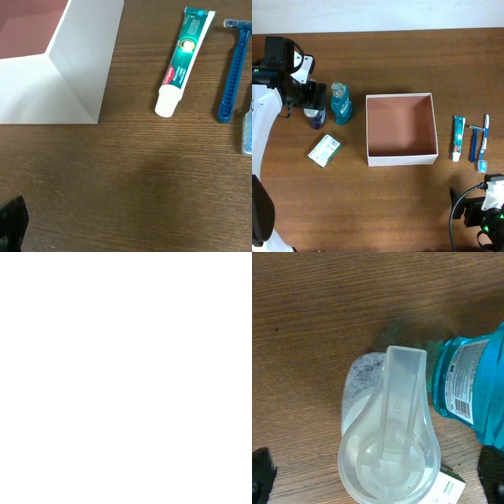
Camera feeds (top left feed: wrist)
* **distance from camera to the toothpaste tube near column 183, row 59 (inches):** 8
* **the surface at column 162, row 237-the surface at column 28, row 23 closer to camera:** surface at column 162, row 237
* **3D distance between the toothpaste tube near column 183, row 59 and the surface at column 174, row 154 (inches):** 4
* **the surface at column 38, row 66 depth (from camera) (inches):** 6
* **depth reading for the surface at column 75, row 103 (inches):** 8
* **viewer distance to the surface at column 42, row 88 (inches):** 7
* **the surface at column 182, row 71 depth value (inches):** 8
